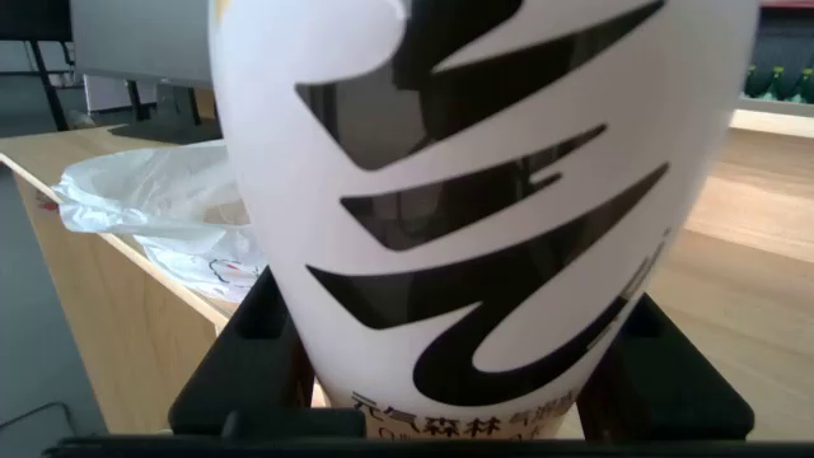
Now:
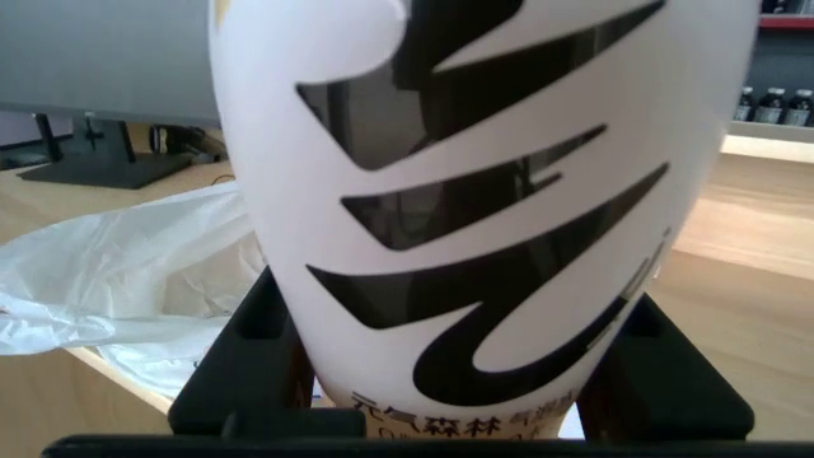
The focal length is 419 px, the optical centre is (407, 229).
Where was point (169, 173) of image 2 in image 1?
hidden
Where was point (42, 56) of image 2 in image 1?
[133, 30]
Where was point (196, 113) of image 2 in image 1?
hidden
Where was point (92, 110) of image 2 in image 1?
[167, 76]
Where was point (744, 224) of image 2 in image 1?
[755, 205]
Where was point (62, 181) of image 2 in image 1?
[142, 137]
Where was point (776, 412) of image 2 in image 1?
hidden
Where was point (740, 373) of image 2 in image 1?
[697, 331]
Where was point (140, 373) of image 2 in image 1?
[171, 269]
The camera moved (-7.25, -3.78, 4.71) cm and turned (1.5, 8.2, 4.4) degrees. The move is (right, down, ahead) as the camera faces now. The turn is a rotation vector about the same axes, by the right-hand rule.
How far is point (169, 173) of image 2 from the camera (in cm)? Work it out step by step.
Match in image 1: hidden, so can't triangulate
Depth by eye ≈ 77.9 cm
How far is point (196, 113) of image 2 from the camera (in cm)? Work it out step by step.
Match in image 1: hidden, so can't triangulate
Depth by eye ≈ 69.8 cm
